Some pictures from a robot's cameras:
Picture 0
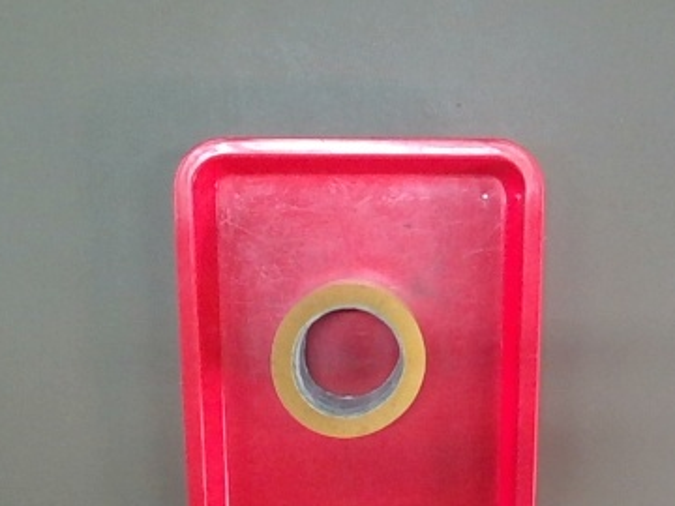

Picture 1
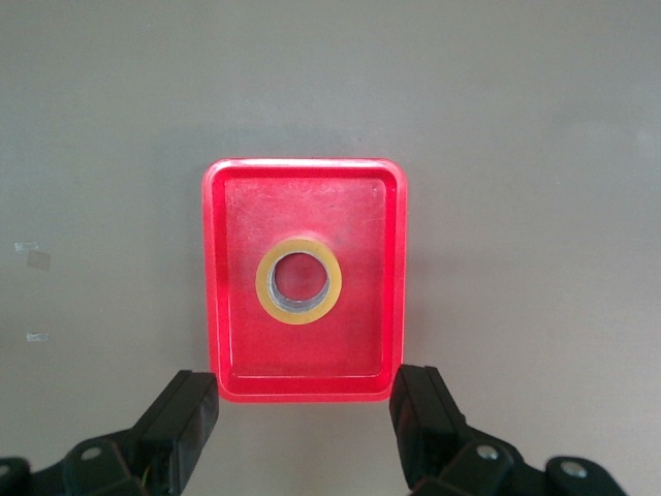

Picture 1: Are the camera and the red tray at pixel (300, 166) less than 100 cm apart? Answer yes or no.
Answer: Yes
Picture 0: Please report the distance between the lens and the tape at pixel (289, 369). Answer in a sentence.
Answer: The tape at pixel (289, 369) sits about 51.5 cm away.
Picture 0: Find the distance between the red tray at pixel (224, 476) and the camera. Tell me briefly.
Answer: Depth: 57.3 cm.
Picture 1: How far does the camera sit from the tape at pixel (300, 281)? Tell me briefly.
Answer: Roughly 56.2 cm from the viewpoint.
